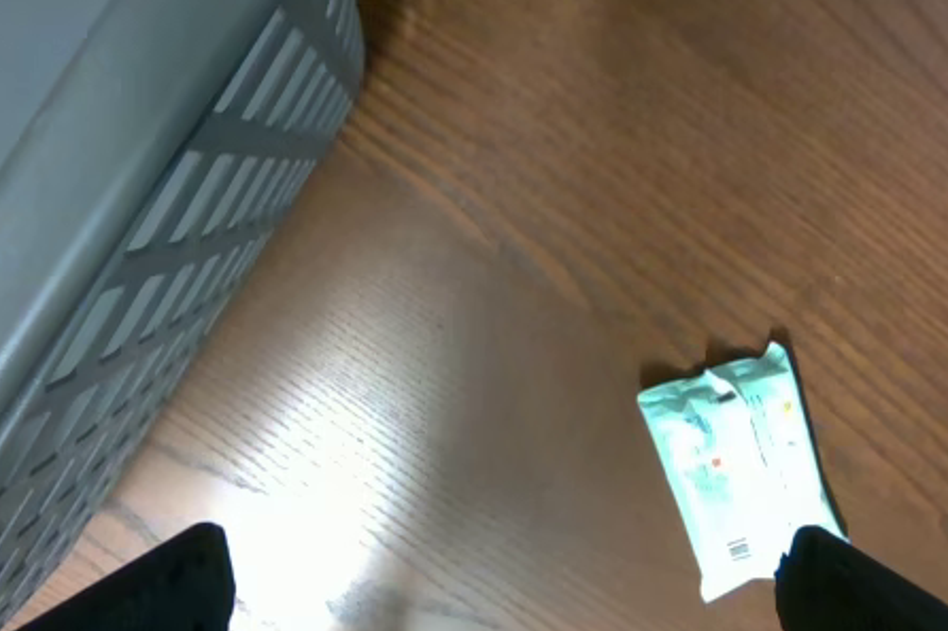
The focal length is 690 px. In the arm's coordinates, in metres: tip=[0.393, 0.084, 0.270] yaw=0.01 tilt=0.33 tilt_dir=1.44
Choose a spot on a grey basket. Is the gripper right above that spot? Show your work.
Grey basket: at (171, 147)
Spot straight below the gripper: (473, 312)
Offset right in the image ≈ -0.055 m
Offset up in the image ≈ 0.059 m
Image right, in the arm's axes = (cos(yaw), sin(yaw)) = (cos(0.01), sin(0.01)) = (1.000, 0.010)
Image up, in the arm's axes = (-sin(yaw), cos(yaw)) = (-0.010, 1.000)
Move = offset right × image right + offset up × image up = -0.055 × (1.000, 0.010) + 0.059 × (-0.010, 1.000) = (-0.056, 0.058) m
Goal = tip + move = (0.393, 0.084) + (-0.056, 0.058) = (0.337, 0.142) m
Distance to move = √((-0.056)² + 0.058²) = 0.081 m
Lined up (within 0.02 m)? 0.081 ≥ 0.02, so no
